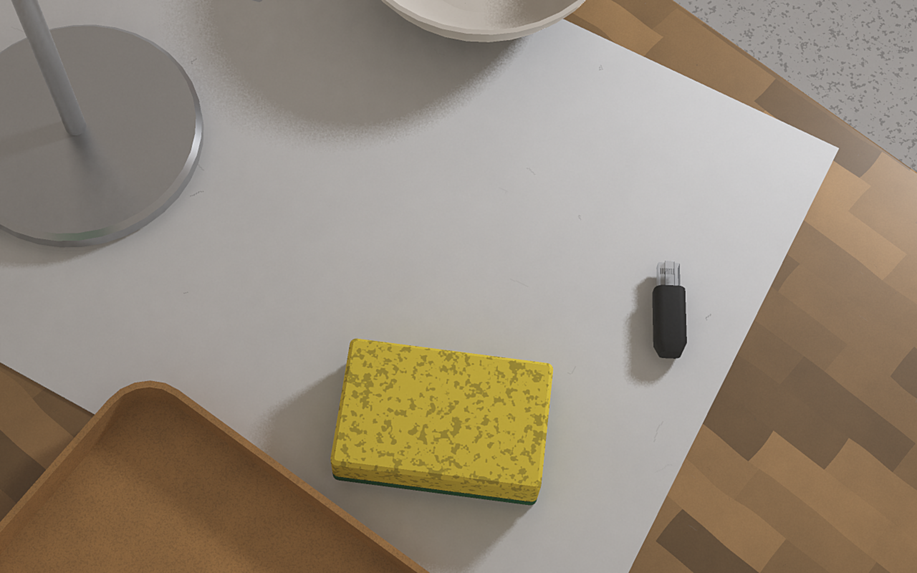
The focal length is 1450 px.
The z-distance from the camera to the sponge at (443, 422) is 72.1 cm.
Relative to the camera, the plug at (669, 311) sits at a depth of 76.5 cm.
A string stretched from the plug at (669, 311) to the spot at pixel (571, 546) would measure 13.5 cm.
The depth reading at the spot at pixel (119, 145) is 79.4 cm.
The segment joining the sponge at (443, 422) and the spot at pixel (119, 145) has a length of 24.1 cm.
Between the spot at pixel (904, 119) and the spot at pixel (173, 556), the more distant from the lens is the spot at pixel (904, 119).
